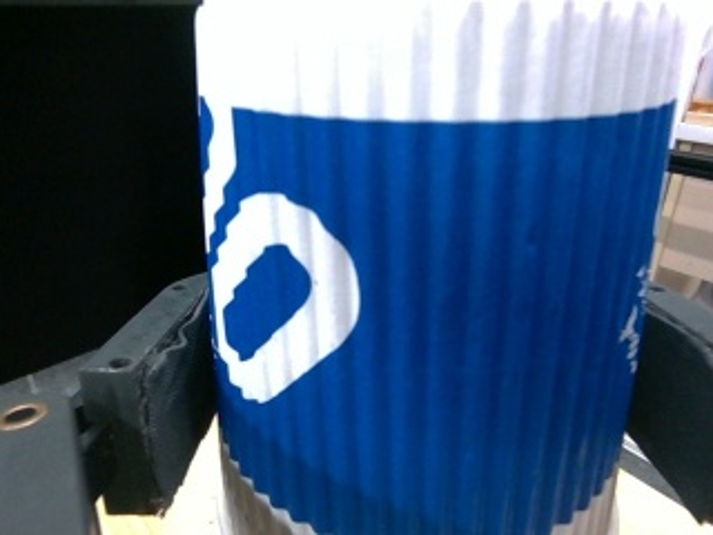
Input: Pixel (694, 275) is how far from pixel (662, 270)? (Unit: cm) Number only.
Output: 8.5
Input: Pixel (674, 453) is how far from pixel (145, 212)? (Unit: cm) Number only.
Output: 128.1
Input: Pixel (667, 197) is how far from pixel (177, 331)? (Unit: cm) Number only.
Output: 149.1
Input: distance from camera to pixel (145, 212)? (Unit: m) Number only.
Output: 1.207
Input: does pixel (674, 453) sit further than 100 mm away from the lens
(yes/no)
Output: no
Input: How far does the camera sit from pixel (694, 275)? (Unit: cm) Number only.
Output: 128.0
